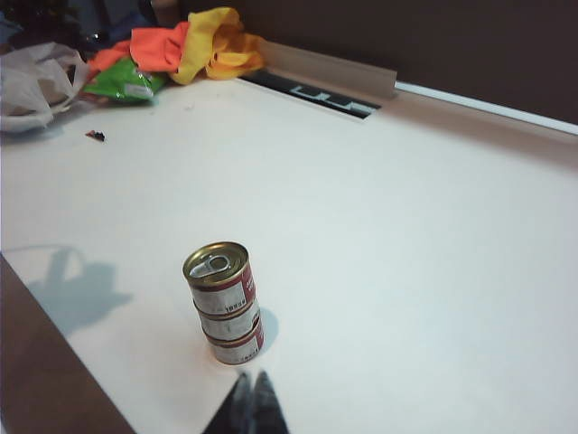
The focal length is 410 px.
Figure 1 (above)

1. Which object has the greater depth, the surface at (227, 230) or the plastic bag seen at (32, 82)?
the plastic bag seen at (32, 82)
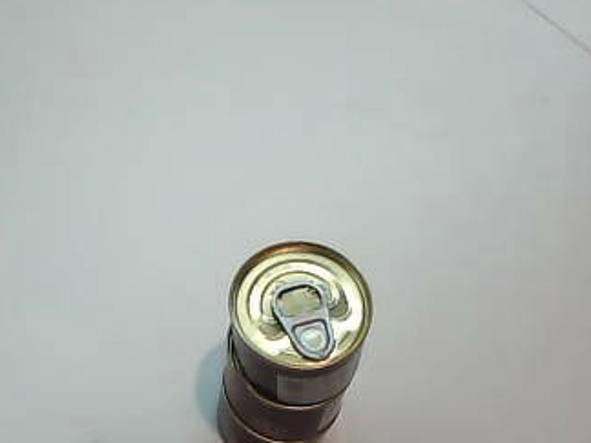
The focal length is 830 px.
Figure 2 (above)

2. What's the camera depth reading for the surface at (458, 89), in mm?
around 555 mm
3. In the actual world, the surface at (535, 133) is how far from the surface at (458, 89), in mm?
around 55 mm
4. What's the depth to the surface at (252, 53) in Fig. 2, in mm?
around 548 mm
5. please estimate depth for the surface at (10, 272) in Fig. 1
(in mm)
around 502 mm
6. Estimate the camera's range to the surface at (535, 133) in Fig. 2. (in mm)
around 542 mm
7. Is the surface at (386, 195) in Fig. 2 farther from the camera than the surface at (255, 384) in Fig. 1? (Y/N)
Y
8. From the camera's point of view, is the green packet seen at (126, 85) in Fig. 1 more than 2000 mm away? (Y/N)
N
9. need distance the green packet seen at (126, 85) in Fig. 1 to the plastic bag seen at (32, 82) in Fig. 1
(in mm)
around 163 mm
